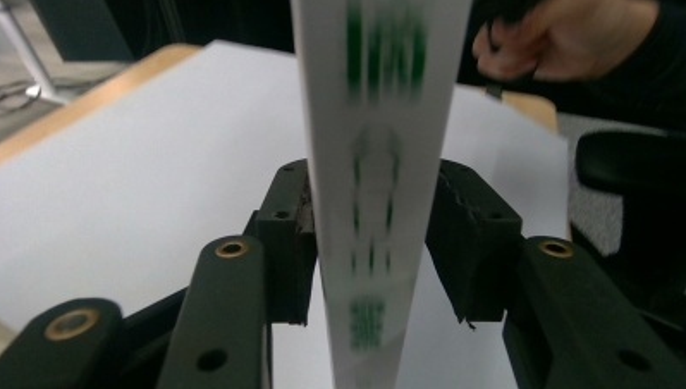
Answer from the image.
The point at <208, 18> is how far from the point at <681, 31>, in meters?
1.626 m
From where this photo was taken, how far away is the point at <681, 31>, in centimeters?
25.1 cm
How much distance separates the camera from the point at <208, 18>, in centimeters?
153.7 cm
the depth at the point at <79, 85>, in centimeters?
185.4 cm
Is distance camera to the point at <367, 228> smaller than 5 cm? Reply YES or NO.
NO
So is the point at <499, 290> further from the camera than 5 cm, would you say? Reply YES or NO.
YES
